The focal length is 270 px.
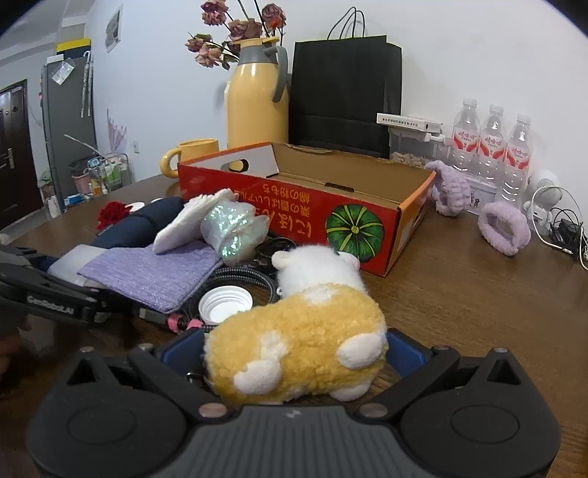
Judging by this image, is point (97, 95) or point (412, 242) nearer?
point (412, 242)

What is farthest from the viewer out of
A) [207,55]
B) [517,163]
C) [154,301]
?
[207,55]

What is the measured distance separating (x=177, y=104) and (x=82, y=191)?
5.104 ft

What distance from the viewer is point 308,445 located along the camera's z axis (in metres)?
0.045

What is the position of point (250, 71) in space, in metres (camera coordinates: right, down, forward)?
(-0.091, -0.400, 0.458)

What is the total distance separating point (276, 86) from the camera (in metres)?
0.454

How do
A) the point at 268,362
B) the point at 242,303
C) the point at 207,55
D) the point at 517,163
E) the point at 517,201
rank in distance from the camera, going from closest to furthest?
the point at 268,362, the point at 242,303, the point at 517,163, the point at 517,201, the point at 207,55

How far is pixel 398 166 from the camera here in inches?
15.30

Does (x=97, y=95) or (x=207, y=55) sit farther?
(x=97, y=95)

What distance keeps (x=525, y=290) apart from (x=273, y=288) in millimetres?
287

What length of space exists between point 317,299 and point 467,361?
7.8 centimetres

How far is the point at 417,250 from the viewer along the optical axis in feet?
0.969

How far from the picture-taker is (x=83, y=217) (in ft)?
1.289

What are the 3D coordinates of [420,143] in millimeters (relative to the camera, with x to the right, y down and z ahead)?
(238, -230, 441)

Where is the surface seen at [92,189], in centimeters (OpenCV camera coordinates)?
(-161.7, -60.7, 168.7)

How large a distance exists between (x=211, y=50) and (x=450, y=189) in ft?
2.129

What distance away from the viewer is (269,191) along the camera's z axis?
0.905 ft

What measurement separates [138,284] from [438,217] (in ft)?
1.356

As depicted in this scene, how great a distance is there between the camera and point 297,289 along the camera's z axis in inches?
6.55

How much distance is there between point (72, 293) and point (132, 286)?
45 millimetres

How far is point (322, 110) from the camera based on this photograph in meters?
0.555

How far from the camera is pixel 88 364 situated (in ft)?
0.216

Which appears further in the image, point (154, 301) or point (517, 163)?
point (517, 163)
